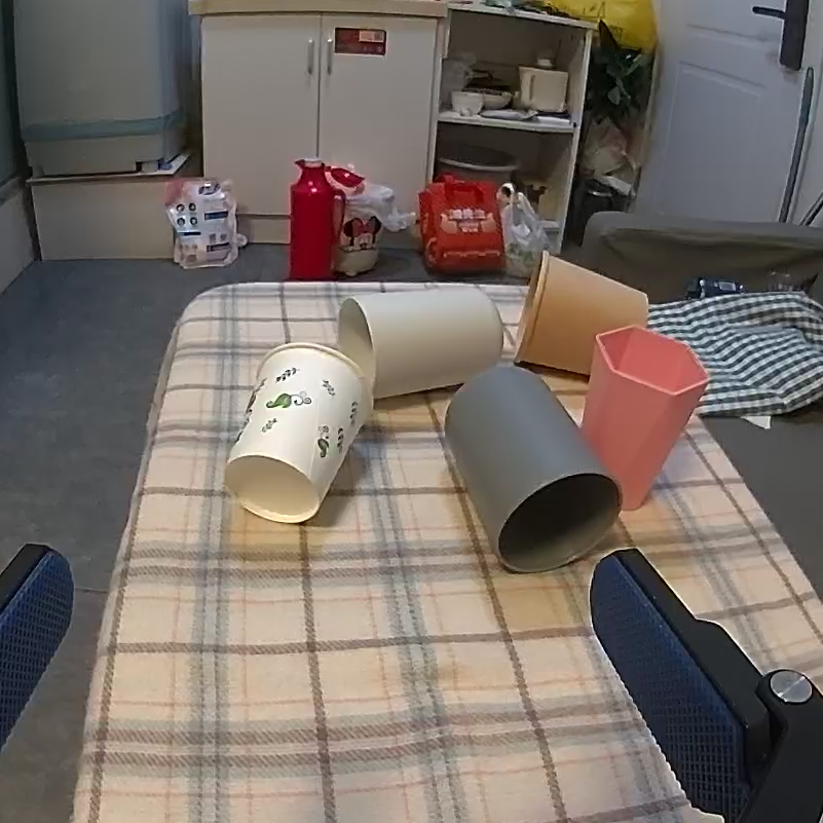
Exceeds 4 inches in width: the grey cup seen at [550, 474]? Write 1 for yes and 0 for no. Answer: 0
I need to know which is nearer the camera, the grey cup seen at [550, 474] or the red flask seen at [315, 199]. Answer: the grey cup
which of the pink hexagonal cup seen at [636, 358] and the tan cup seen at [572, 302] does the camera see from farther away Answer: the tan cup
